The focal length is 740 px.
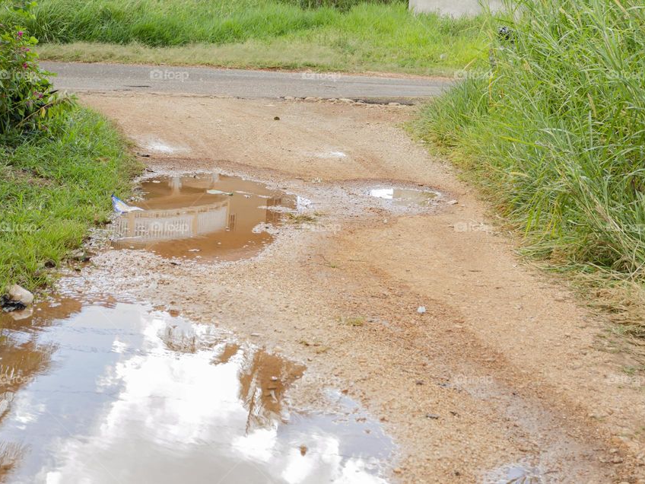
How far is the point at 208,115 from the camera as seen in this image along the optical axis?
9.40m

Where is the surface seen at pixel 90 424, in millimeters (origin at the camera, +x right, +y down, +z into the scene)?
(-981, 772, 3104)

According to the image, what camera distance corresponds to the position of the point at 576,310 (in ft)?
15.1

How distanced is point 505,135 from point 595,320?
2872mm

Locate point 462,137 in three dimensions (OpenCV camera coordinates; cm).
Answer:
(156, -117, 829)

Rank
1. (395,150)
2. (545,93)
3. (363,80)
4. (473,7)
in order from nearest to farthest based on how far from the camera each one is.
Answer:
(545,93), (395,150), (363,80), (473,7)

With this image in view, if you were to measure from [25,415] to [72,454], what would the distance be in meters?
0.38

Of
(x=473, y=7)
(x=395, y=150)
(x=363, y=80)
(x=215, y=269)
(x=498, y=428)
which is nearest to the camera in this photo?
(x=498, y=428)

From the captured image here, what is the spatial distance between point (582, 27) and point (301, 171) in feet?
9.81

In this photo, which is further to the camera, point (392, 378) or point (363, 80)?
point (363, 80)

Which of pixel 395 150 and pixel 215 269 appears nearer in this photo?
pixel 215 269

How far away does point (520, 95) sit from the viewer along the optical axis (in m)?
6.91

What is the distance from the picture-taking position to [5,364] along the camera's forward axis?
354 cm

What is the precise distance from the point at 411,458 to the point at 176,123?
6.60 metres

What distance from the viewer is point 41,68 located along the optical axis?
11191 millimetres

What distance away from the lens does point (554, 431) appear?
10.8ft

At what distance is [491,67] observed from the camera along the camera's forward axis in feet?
25.7

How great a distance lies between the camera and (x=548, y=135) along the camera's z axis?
5817 mm

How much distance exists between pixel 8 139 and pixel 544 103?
4.70m

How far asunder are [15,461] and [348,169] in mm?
5401

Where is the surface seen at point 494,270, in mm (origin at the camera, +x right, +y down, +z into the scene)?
(1213, 201, 5223)

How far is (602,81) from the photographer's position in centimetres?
552

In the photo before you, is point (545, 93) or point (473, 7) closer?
point (545, 93)
